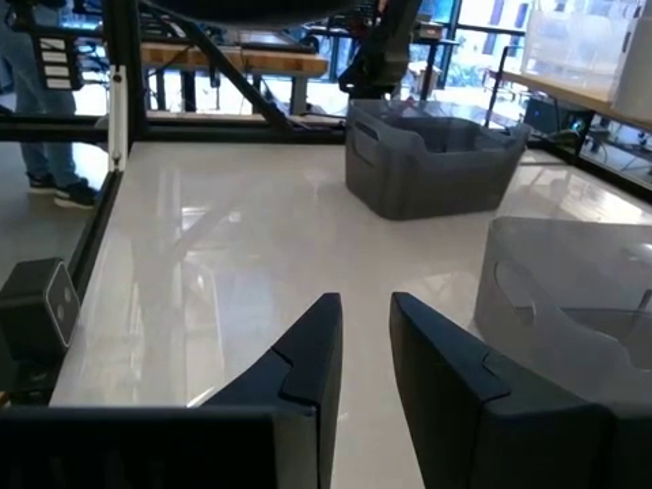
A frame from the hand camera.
> Check whether the spot at pixel x=55, y=45 lies at a greater depth than the spot at pixel x=515, y=184. (yes/no)
Yes
> What's the z-distance of the spot at pixel x=476, y=21 from the camera? Measure in cm. A rough figure will do.
320 centimetres
> Let me know the depth of the spot at pixel x=215, y=317. Measure in cm. A rough figure will do.
33 centimetres
> Which one is more in the foreground, the spot at pixel x=69, y=284 or the spot at pixel x=315, y=454?
The spot at pixel x=315, y=454
> How far is the spot at pixel x=476, y=401 from me, looking through this camera? Measure in cm. A rough figure will do.
6 centimetres
> Roughly how far is the spot at pixel x=215, y=317 from the spot at pixel x=55, y=45 in the actual scene? Measure in cm. A rough figure will do.
136 centimetres
